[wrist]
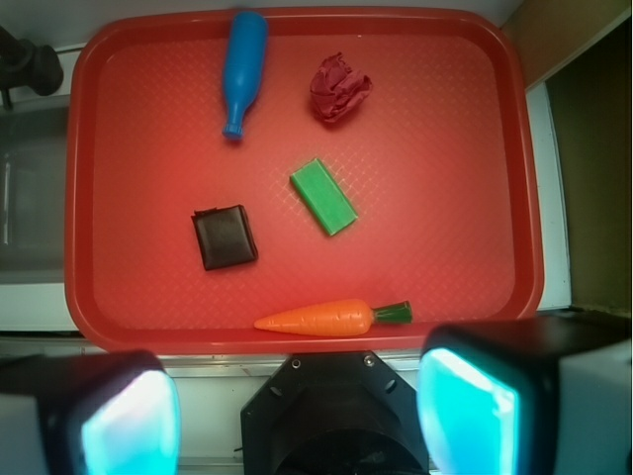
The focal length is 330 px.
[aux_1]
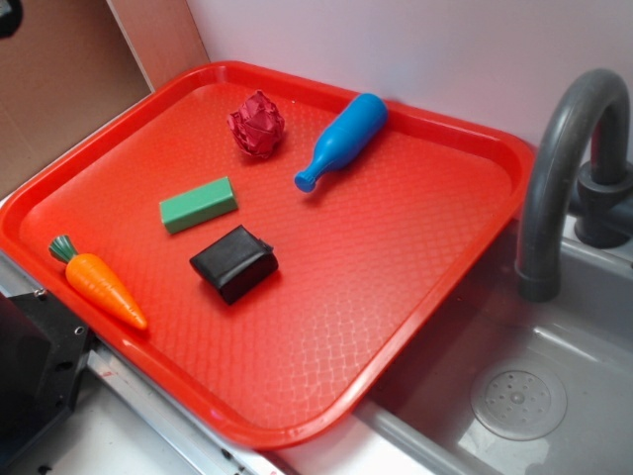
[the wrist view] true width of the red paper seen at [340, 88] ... 1.8 inches
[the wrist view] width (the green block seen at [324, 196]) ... 1.3 inches
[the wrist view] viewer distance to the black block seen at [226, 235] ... 10.8 inches
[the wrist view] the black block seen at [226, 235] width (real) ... 1.8 inches
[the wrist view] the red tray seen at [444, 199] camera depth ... 11.6 inches
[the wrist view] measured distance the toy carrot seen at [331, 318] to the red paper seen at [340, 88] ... 7.6 inches
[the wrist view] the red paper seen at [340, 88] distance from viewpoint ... 10.8 inches
